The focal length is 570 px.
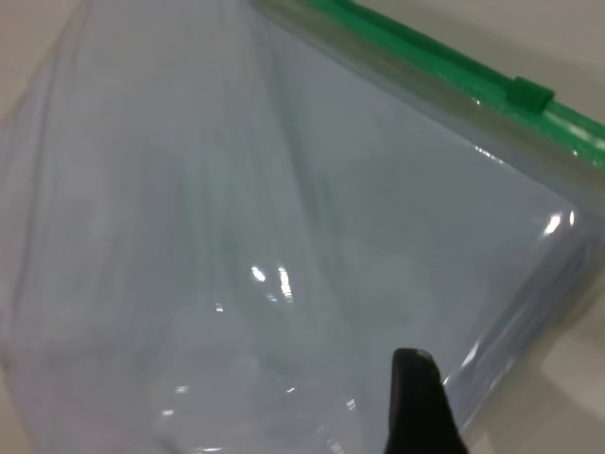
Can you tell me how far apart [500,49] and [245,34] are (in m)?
0.12

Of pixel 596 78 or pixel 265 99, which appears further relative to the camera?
pixel 265 99

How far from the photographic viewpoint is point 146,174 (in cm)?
28.6

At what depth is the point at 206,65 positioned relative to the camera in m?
0.28

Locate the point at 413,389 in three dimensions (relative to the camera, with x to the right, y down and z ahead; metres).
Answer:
(0.021, 0.028, 0.104)

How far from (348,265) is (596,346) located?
0.09 meters

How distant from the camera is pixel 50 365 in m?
0.29

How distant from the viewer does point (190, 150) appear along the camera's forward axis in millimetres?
274

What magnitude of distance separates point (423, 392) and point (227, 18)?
22.3 cm

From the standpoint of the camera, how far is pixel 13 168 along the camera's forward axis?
0.35 meters

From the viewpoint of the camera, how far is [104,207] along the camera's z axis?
11.72 inches

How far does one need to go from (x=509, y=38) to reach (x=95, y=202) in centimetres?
21.3

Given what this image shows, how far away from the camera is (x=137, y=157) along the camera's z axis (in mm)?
292

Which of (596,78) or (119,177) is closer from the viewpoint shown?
(596,78)

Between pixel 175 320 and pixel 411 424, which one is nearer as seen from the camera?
pixel 411 424

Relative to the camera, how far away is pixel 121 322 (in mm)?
273

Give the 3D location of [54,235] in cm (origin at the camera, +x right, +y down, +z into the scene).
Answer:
(-13.2, 0.2, 31.4)
